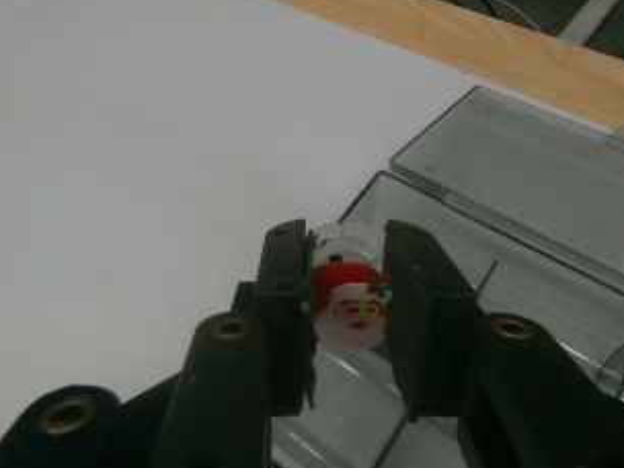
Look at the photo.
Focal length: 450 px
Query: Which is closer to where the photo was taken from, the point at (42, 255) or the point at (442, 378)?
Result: The point at (442, 378).
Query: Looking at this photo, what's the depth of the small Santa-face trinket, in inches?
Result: 3.4 inches.
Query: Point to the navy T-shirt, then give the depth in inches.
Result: I can't spot any navy T-shirt.
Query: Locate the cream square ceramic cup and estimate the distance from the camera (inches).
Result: I can't tell, because I don't see any cream square ceramic cup.
